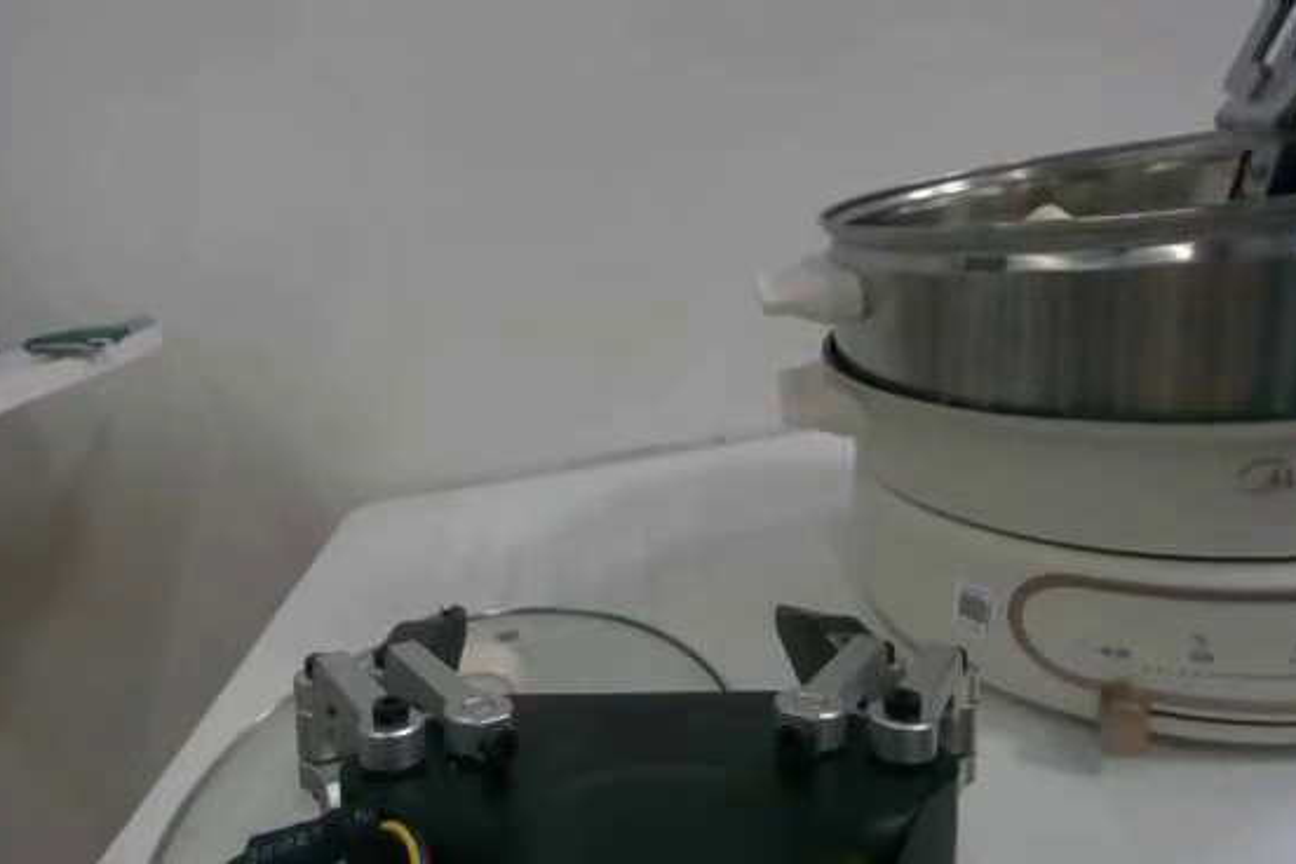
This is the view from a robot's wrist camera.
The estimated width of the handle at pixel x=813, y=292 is 4.3 centimetres.
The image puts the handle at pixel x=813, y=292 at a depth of 36.2 centimetres.
